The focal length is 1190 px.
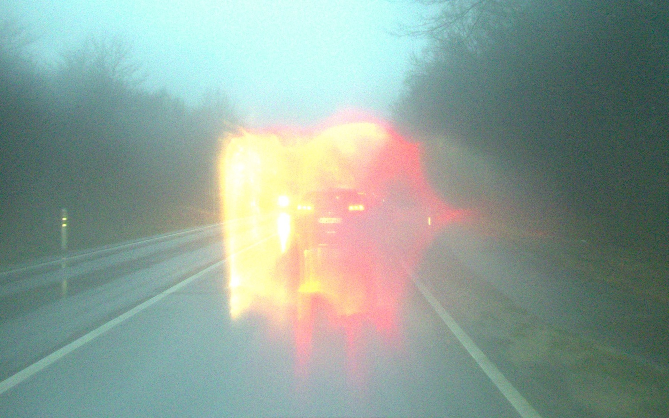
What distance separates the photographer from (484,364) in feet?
35.3

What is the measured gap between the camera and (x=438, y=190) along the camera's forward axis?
29634 millimetres

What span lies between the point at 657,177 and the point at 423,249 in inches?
506

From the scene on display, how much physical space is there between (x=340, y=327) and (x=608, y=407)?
16.0 meters

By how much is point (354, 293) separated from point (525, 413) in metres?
16.3

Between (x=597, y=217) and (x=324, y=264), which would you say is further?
(x=597, y=217)

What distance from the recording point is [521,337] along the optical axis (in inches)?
492

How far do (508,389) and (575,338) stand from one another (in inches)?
124

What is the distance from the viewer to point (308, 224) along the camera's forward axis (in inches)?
972

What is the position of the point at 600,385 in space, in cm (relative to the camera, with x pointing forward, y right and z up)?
(931, 209, -140)

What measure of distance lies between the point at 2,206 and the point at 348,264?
20937 mm

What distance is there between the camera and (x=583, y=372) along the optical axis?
33.7ft

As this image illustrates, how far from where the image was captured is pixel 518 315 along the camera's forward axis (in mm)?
14599

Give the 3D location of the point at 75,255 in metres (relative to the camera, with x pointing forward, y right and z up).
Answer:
(30.06, -6.48, -1.27)

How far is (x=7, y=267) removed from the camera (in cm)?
2429

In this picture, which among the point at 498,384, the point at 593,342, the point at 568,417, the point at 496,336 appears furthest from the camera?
the point at 496,336

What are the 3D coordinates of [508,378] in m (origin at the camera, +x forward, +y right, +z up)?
(9.69, 1.43, -1.40)

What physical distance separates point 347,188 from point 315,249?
1.43 meters

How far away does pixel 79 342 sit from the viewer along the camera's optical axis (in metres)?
11.4

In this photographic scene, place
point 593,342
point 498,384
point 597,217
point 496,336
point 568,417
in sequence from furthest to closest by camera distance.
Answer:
point 597,217 → point 496,336 → point 593,342 → point 498,384 → point 568,417

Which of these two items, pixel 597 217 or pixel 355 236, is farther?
pixel 597 217

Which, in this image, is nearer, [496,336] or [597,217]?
[496,336]

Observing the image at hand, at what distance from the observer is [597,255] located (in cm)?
2404
